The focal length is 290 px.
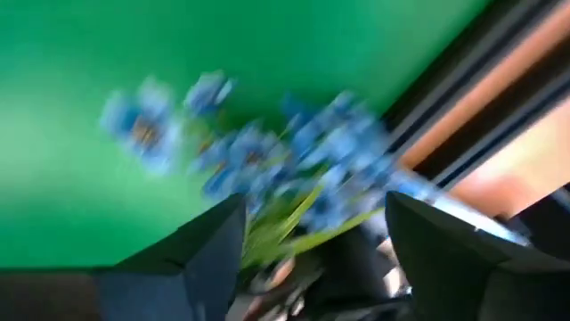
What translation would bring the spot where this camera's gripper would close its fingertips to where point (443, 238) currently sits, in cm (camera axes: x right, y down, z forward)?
(3.0, 0.2, -3.7)

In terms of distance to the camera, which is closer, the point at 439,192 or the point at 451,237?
the point at 451,237

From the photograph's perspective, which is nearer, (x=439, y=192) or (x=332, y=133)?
(x=332, y=133)

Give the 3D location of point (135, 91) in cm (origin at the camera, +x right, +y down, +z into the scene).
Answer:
(-9.5, -4.3, 18.4)

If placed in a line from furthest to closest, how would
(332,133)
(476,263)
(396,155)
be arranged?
(396,155) > (332,133) > (476,263)

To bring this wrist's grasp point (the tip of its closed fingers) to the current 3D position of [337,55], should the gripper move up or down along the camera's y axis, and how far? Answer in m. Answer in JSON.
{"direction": "up", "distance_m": 0.082}

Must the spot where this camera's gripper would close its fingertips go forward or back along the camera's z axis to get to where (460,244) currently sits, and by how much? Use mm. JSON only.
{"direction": "back", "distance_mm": 41}

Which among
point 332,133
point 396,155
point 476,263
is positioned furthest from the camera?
point 396,155

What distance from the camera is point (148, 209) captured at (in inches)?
9.72

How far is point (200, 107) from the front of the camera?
0.631ft

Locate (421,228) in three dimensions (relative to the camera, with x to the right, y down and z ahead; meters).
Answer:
(0.038, 0.020, 0.080)

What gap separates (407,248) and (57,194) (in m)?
0.264

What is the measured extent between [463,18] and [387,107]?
0.067 m

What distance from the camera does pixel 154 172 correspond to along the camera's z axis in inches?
8.81

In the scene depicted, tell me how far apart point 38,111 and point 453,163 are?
29.3cm

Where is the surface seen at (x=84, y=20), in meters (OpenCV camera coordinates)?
(-0.111, -0.076, 0.158)

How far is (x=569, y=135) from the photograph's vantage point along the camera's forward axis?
0.708 ft

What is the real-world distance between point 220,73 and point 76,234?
0.691 feet

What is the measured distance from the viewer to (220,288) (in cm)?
7.8

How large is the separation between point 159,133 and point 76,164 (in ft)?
0.241

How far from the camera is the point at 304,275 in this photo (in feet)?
0.639

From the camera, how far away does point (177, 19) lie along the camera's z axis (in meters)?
0.160

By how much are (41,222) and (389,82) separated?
306 mm

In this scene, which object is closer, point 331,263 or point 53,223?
point 331,263

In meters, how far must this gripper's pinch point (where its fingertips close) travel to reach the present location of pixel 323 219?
0.094

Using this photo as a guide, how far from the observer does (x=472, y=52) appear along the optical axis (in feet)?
0.554

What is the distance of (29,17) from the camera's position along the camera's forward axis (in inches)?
6.12
